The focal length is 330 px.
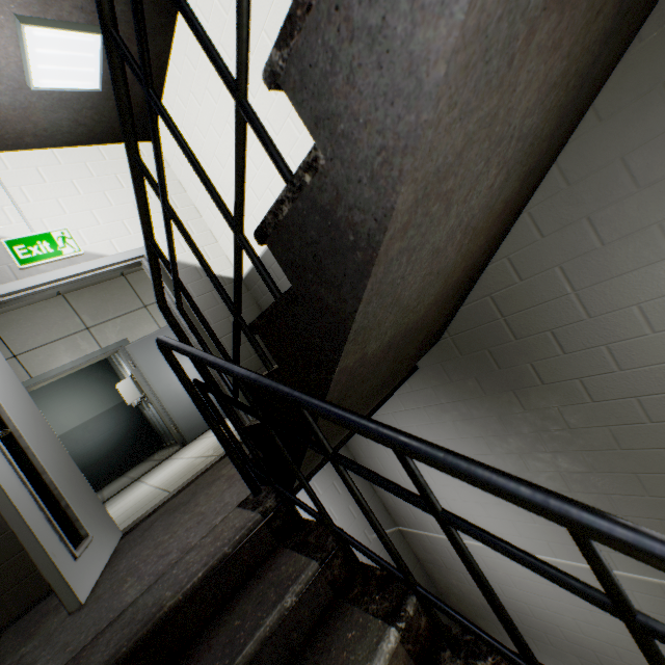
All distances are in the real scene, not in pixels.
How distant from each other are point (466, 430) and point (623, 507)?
1011 millimetres

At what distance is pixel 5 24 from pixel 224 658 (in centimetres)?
375

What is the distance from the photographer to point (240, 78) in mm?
741

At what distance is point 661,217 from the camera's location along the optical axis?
1.44 metres

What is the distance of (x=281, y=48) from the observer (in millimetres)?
600

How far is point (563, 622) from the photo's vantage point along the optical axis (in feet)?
9.53

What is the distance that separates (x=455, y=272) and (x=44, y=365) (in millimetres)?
6344

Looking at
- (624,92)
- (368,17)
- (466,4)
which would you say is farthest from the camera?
(624,92)

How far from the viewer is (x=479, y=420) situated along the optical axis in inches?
100

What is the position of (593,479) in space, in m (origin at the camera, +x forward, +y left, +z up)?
(2.16, -1.69, -0.95)

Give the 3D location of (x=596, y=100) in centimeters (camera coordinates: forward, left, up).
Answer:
(141, -112, 99)

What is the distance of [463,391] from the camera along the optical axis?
252cm

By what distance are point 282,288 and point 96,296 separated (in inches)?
173

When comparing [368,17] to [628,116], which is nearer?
[368,17]

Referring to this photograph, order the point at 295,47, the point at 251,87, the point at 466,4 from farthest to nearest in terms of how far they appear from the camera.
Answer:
the point at 251,87 > the point at 295,47 > the point at 466,4

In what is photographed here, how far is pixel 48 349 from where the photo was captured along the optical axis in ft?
17.3

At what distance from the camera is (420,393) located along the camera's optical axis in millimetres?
2824

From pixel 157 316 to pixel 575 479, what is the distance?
6.58 m

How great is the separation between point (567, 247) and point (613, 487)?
61.9 inches

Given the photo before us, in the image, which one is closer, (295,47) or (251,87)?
(295,47)

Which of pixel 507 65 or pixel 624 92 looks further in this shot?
pixel 624 92

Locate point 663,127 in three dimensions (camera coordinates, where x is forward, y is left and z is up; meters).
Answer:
(1.33, -1.32, 0.82)

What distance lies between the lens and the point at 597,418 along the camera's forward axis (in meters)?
1.97
